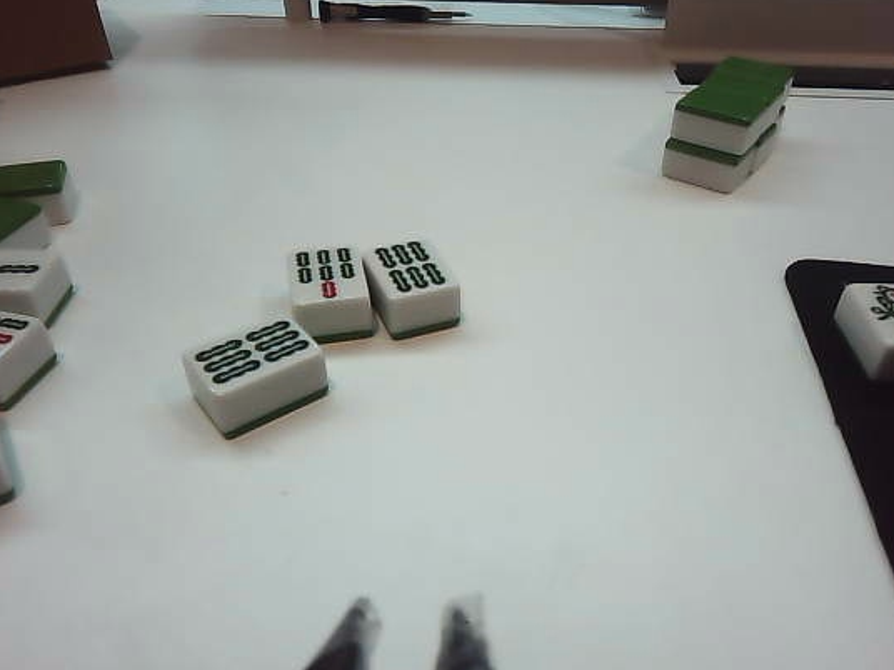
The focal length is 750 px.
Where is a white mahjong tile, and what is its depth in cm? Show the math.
Pixel: (256, 374)
Edge pixels: (197, 399), (315, 344)
Apparent size = √((315 − 197)² + (399 − 344)²) = 130 px
Physical size ≈ 4.7 cm
Depth = focal length × physical size ÷ apparent size = 750 × 4.7 ÷ 130 = 27.1 cm
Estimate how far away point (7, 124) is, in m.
0.510
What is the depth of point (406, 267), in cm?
33.5
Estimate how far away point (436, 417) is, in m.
0.294
